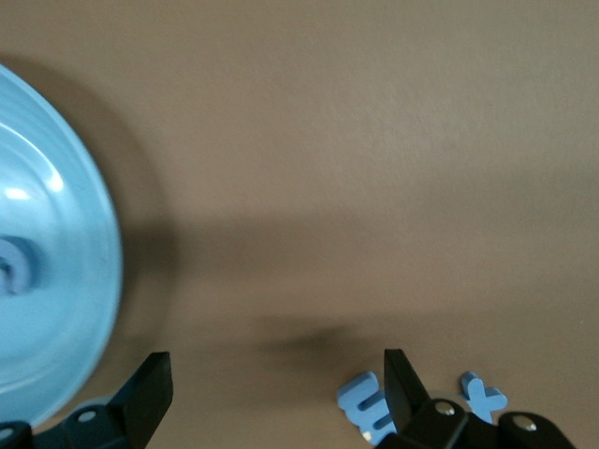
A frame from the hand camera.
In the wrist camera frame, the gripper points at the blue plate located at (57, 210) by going up.
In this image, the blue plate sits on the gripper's left.
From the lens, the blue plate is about eighteen centimetres away.
